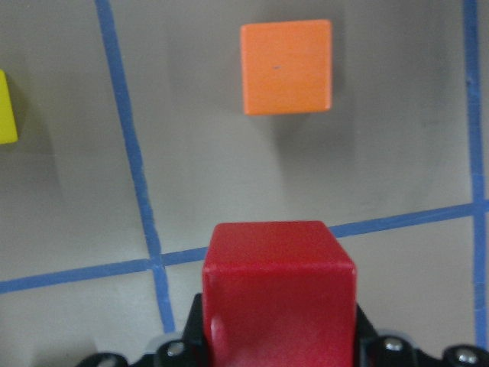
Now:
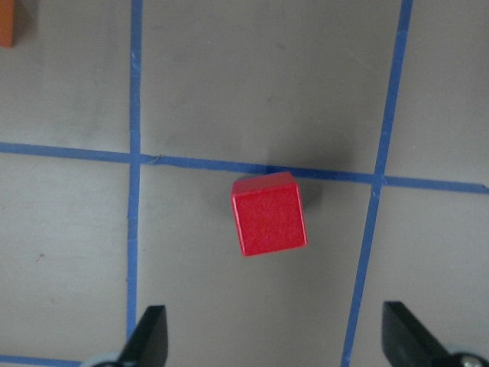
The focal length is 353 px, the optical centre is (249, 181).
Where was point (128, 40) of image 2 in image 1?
[461, 62]
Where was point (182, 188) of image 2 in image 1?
out of view
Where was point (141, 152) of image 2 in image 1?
[487, 198]
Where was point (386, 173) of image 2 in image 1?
out of view
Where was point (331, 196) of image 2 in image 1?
out of view
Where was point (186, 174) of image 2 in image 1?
out of view
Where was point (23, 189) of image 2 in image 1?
hidden
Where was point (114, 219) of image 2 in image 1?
[456, 289]
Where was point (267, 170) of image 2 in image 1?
out of view
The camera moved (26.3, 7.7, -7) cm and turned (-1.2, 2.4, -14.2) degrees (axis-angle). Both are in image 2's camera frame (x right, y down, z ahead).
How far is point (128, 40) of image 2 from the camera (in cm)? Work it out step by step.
Same point in image 1: (461, 62)
Lens distortion: small
Corrected for the turn = (461, 62) rotated by (1.2, -2.4, 14.2) degrees = (465, 110)
Disparity in x = 465 − 128 = 337 px
Pixels from centre = 465 − 249 = 216 px
Depth = (focal length × move right − pixels from centre × move ahead) ÷ disparity = (353 × 26.3 − 216 × (-7)) ÷ 337 = (9283.9 − (-1512)) ÷ 337 = 10795.9 ÷ 337 = 32.0 cm
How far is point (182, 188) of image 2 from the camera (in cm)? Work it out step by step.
Same point in image 1: out of view, so can't triangulate
Depth ≈ 35.0 cm
